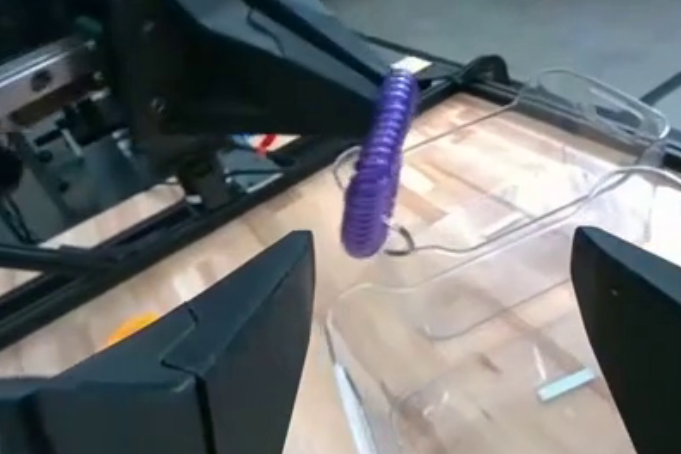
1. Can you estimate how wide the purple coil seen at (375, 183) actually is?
Approx. 1.0 centimetres
